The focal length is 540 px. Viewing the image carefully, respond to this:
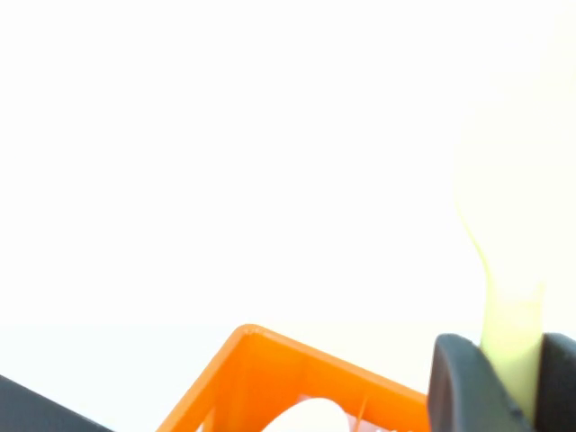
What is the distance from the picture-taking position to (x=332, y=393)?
10.14 inches

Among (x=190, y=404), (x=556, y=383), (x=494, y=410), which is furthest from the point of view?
(x=190, y=404)

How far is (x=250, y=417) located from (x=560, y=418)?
20.2 cm

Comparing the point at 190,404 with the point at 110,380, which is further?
the point at 110,380

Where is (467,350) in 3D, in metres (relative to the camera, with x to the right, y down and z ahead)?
(0.035, 0.023, 0.105)

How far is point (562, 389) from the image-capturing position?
0.104 m

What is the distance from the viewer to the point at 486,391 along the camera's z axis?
91mm

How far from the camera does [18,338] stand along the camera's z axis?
0.389 metres

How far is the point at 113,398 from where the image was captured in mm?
367

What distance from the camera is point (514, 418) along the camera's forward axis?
0.273ft

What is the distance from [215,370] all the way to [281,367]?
3.5 cm

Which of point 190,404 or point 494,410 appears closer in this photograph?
point 494,410

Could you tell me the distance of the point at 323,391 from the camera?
259 mm

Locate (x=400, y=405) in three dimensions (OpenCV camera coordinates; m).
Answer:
(0.050, 0.078, 0.242)

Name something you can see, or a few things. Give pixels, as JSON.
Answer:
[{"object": "fork handle", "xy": [512, 319]}]

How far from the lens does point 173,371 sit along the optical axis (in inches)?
13.45

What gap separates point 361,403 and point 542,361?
0.499 ft
